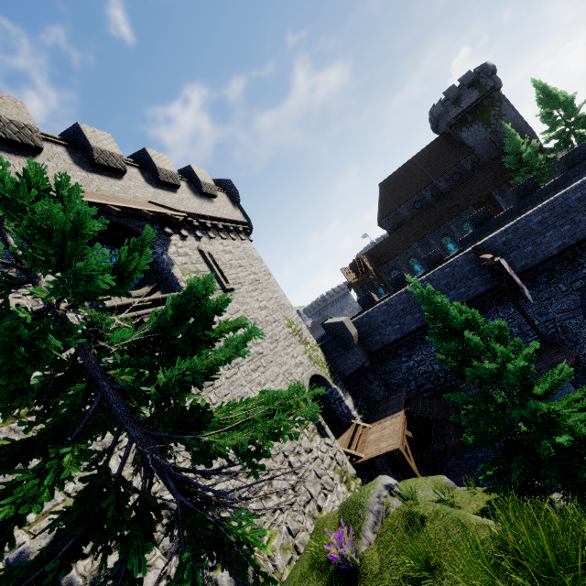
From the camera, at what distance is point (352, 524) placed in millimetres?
6246

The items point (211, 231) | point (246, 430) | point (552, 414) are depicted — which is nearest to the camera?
point (246, 430)

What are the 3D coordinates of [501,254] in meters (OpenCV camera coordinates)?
(12.01, -2.24, 16.89)

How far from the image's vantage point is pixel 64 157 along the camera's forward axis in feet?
34.0

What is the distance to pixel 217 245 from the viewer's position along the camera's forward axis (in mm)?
15742

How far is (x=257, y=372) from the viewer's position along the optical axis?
12500mm

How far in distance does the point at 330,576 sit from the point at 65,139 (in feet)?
50.5

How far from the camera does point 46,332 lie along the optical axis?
3.81 metres

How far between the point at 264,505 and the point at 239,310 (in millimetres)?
7840

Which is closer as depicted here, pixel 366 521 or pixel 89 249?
pixel 89 249

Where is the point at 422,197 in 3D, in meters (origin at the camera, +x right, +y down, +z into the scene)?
(19.10, -14.10, 43.19)

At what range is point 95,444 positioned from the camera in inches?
265

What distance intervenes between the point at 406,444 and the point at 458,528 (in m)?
8.86

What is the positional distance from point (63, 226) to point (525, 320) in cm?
2152

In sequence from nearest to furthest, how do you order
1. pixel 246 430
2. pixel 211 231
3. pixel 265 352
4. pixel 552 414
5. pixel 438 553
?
pixel 246 430, pixel 438 553, pixel 552 414, pixel 265 352, pixel 211 231

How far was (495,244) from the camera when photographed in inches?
667

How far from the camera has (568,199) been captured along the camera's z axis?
1543cm

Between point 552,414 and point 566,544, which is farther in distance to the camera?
point 552,414

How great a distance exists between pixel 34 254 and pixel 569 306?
22610 millimetres

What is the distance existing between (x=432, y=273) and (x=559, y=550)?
16.2 m

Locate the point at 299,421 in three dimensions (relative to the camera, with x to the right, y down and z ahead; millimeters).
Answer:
(82, 1530, 3484)

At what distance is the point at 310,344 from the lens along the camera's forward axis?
694 inches

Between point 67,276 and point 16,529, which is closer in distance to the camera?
point 67,276
